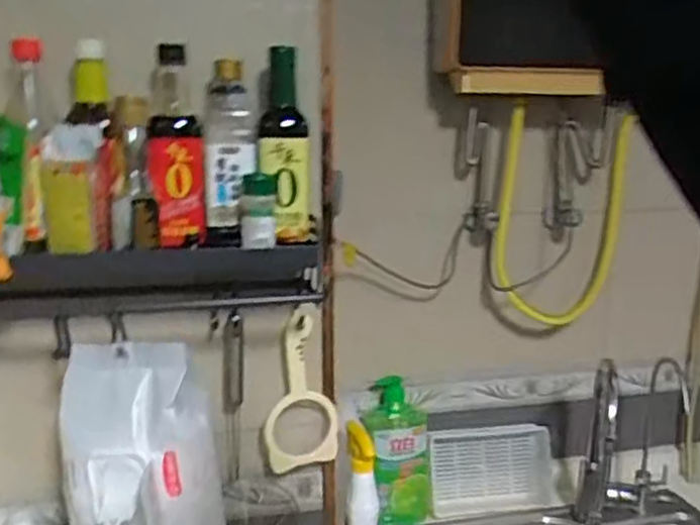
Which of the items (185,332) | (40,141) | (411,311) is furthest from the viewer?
(411,311)

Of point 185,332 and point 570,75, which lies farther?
point 570,75

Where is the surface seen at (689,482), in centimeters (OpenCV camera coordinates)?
(62.6, 40.5, 130.0)

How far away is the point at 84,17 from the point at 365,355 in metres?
0.785

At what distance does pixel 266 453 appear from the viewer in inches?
35.50

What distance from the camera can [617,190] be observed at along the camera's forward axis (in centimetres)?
116.5

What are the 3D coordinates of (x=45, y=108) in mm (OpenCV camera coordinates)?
(-311, -158, 721)

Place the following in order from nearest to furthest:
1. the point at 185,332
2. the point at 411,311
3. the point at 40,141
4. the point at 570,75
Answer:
1. the point at 40,141
2. the point at 185,332
3. the point at 570,75
4. the point at 411,311

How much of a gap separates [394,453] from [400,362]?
0.686ft

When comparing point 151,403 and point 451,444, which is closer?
point 151,403

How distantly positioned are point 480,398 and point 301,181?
673mm

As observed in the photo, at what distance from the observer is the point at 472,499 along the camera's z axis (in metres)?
1.282

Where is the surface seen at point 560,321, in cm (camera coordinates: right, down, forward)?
(37.2, 10.5, 124.7)

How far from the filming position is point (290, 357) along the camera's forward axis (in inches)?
34.31

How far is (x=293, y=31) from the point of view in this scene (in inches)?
35.87

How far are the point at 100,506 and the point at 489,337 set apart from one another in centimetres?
77.5

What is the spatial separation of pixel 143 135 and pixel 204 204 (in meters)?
0.097

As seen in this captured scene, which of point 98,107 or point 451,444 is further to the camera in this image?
point 451,444

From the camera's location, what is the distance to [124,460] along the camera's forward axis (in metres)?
0.719

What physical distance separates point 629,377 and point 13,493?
3.378 feet

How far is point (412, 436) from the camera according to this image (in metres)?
1.199

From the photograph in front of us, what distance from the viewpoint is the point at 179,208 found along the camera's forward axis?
75.4 cm

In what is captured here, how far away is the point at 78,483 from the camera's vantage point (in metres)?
0.741
